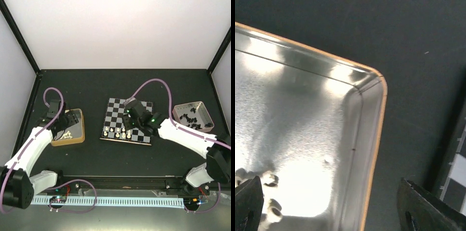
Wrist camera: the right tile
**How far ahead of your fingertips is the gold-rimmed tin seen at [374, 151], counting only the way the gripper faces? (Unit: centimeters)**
7.1

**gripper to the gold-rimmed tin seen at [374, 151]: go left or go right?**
right

